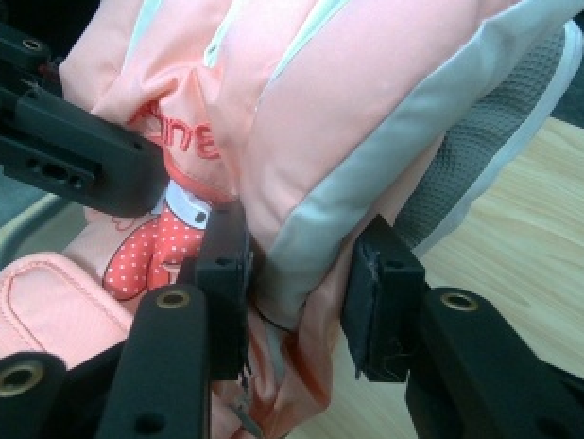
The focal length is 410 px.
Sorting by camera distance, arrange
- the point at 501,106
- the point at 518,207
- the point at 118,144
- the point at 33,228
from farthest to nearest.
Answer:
the point at 518,207 → the point at 33,228 → the point at 501,106 → the point at 118,144

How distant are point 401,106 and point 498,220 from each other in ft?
1.069

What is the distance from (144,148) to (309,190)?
4.3 centimetres

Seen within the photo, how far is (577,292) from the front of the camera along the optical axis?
314mm

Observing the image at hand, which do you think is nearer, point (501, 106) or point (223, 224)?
point (223, 224)

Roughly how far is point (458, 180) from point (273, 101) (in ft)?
0.198

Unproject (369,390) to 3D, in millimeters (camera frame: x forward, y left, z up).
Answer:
(285, -52, -116)

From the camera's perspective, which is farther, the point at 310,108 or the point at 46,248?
the point at 46,248

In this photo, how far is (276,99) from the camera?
2.90 inches

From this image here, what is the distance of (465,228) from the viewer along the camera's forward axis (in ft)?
1.154

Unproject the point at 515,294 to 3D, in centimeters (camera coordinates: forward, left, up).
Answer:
(31.6, -16.2, -5.4)

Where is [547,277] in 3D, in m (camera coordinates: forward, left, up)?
(0.322, -0.187, -0.043)

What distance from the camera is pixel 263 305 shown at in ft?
0.296

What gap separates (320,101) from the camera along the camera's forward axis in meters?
0.069

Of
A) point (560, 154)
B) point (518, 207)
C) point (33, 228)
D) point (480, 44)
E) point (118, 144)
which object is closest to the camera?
point (480, 44)

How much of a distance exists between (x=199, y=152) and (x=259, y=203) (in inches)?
0.76

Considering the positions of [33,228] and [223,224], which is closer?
[223,224]

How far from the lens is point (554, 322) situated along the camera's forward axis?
0.303 metres

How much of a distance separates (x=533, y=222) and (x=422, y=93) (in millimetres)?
334

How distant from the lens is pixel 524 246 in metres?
0.338

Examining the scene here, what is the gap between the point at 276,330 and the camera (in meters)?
0.093

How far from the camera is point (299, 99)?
71 mm
